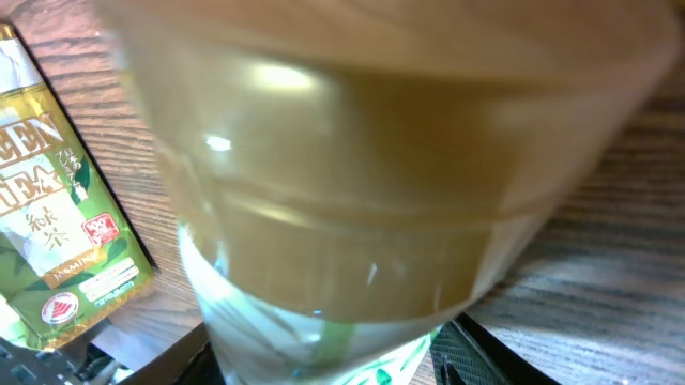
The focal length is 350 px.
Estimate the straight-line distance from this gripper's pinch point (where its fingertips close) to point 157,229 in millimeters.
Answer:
113

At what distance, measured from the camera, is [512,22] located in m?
0.055

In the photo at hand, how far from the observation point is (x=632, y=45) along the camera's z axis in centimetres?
5.0

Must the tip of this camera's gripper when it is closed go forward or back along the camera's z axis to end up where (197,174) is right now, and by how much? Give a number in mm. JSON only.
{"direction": "forward", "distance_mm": 21}

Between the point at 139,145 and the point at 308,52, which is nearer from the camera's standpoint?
the point at 308,52

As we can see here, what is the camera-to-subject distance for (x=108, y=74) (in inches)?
4.61

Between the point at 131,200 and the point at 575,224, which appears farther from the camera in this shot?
the point at 131,200

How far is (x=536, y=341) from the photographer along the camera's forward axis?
8.7 cm

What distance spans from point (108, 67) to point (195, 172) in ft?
0.149

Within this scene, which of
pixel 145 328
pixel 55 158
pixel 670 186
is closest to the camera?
pixel 670 186

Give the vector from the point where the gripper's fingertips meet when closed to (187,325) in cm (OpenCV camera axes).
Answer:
(-9.9, 5.3, 13.1)

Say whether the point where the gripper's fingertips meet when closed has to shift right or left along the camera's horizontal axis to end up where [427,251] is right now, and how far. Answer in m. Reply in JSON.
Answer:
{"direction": "right", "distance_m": 0.022}

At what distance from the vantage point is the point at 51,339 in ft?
0.520

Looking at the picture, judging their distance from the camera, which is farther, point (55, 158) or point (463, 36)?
point (55, 158)

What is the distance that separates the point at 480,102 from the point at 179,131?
91mm

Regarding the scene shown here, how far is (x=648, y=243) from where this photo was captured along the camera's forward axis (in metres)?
0.062

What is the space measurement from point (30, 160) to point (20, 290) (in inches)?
2.20

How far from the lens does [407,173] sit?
0.077 m

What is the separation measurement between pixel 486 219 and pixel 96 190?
0.170 meters

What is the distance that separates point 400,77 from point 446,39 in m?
0.010

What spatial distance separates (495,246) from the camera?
80 millimetres

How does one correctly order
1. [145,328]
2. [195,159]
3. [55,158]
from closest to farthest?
[195,159] → [55,158] → [145,328]

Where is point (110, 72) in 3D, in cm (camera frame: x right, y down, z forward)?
(-7.7, -4.0, 11.6)

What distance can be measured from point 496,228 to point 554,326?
2.9 cm

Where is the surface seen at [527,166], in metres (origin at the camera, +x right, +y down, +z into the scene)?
(0.036, -0.005, 0.067)

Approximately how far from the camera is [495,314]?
89 millimetres

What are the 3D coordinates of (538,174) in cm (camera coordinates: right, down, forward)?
(3.9, -0.3, 6.7)
